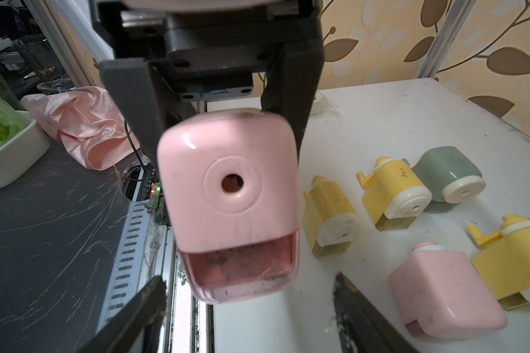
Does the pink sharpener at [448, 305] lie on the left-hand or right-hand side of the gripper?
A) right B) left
A
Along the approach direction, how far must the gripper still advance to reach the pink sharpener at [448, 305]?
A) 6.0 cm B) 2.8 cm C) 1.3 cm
A
